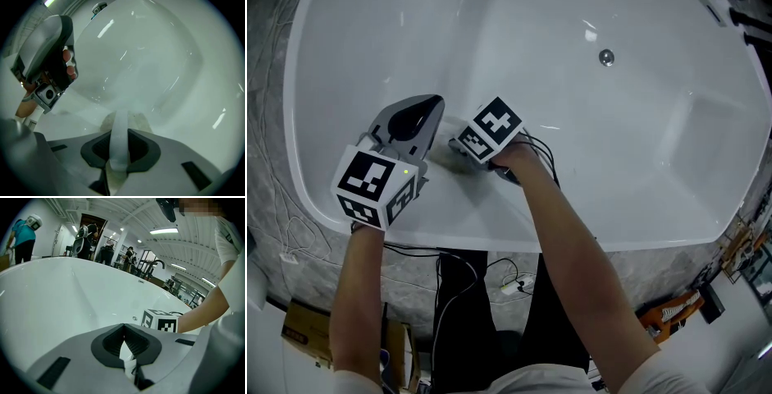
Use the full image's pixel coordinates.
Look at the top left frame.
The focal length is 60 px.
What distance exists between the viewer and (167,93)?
0.221 meters

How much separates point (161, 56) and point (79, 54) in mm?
345

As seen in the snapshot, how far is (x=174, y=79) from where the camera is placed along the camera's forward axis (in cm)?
20.2

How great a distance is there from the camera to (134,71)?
0.210m

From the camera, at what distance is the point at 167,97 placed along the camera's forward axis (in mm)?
223

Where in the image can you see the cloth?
(142,122)

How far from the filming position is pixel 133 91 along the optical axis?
23.0 cm

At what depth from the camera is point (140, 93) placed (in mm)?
232

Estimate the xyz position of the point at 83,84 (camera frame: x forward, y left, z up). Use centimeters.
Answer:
(21.0, 16.5, 6.7)

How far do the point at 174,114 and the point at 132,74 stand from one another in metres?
0.251

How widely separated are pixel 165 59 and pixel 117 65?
0.708ft

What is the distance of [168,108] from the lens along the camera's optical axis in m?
0.219

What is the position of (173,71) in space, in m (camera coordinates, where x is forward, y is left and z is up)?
(0.196, -0.233, 0.130)

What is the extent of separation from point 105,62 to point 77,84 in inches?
5.82

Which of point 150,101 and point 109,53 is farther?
point 150,101

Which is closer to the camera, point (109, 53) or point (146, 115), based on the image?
point (109, 53)

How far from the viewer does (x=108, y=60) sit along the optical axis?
19.5cm
